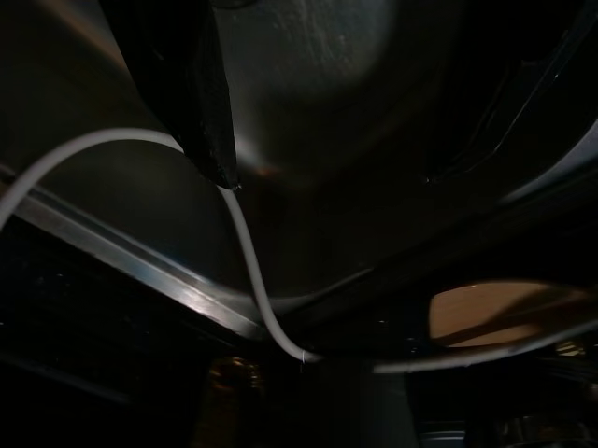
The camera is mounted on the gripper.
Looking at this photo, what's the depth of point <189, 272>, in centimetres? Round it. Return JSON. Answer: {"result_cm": 34}
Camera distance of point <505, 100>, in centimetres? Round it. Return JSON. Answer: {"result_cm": 7}
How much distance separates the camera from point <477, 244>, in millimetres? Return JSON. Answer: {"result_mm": 276}
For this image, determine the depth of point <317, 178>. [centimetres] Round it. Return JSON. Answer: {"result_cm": 46}
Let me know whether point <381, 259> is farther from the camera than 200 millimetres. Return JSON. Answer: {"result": true}
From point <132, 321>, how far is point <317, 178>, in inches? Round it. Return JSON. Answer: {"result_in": 10}
